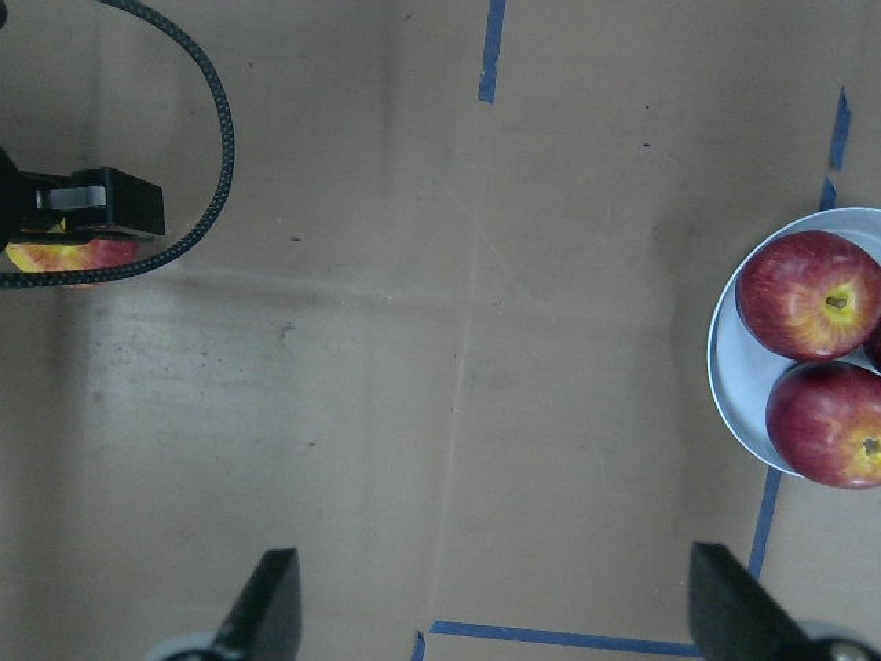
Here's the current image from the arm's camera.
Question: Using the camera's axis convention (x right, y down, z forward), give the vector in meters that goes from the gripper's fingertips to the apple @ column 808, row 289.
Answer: 0.197, -0.081, 0.207

